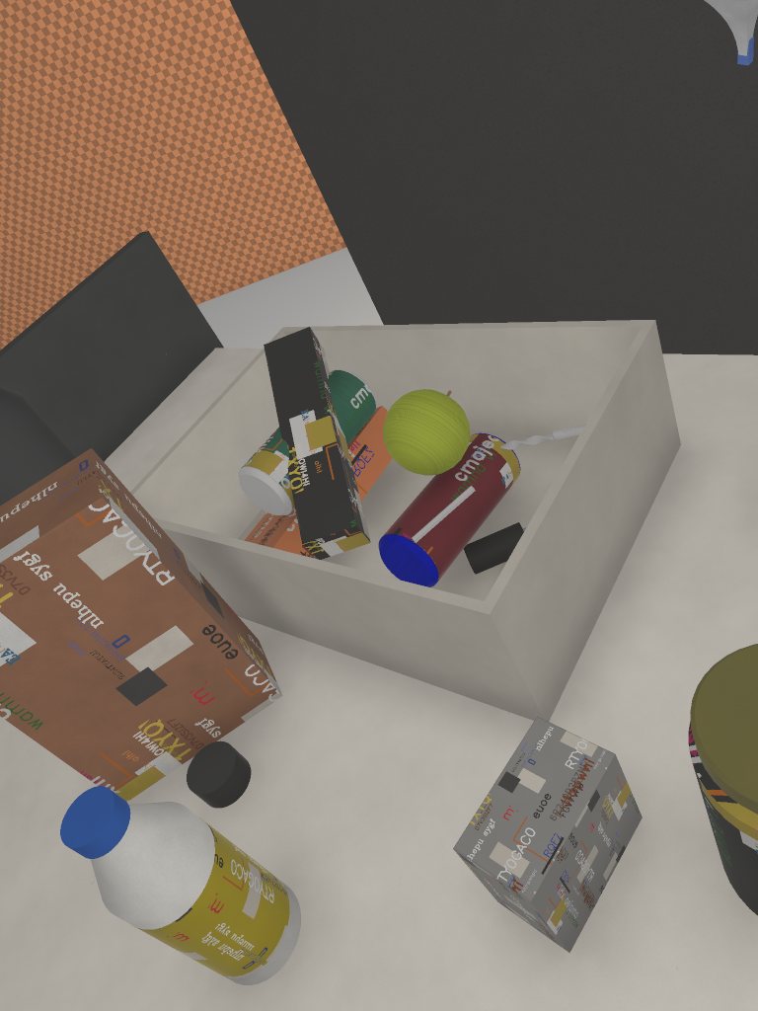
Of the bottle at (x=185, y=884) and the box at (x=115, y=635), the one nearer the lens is the bottle.
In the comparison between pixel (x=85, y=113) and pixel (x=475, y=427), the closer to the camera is pixel (x=475, y=427).
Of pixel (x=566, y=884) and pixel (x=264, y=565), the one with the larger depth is pixel (x=264, y=565).
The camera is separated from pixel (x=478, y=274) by 1.196 m.
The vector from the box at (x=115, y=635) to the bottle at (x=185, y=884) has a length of 0.177 m.
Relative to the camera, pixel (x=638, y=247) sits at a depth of 1.012 m.
